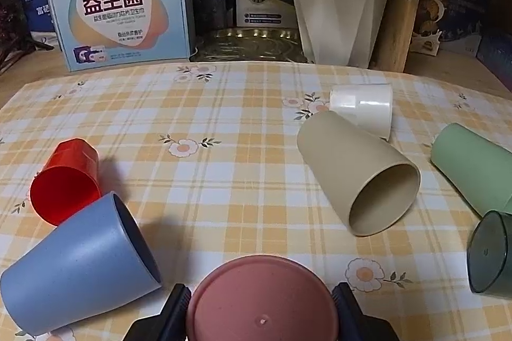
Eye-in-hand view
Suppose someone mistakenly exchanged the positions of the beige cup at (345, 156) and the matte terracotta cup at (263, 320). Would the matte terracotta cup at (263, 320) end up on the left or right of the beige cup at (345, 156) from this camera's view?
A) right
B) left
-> A) right
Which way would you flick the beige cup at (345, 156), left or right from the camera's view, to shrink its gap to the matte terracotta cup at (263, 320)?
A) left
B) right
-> A) left
